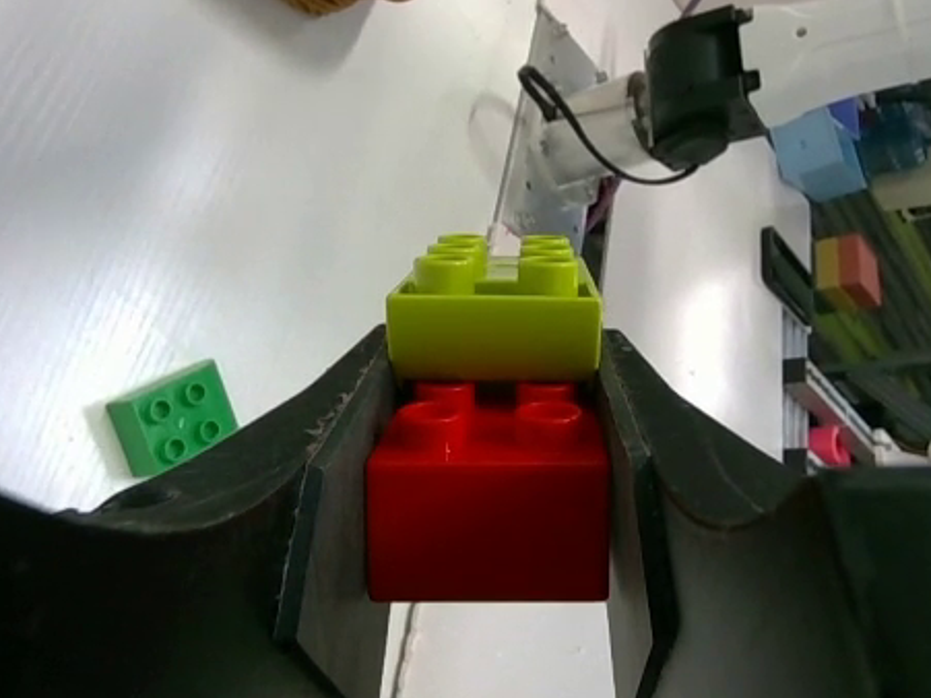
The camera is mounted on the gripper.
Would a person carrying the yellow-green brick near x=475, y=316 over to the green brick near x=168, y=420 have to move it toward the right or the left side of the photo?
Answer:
left
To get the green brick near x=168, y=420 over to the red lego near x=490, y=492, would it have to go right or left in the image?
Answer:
right
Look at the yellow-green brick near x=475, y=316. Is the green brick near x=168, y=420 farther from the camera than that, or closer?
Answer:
farther
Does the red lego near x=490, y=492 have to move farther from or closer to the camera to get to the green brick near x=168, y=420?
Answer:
farther
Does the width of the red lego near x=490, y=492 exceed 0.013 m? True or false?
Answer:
true
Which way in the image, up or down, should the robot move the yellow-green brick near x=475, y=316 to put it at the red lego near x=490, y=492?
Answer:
down
